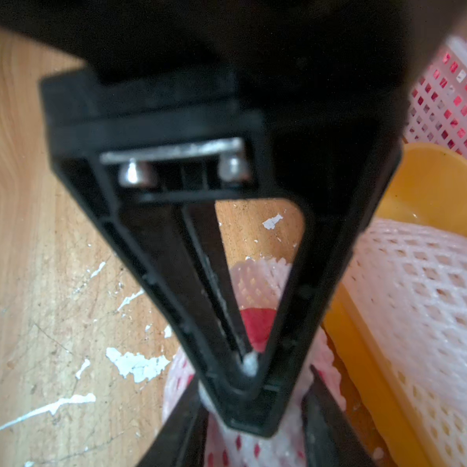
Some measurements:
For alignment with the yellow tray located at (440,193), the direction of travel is right.
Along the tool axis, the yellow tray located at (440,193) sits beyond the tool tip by 0.158 metres.
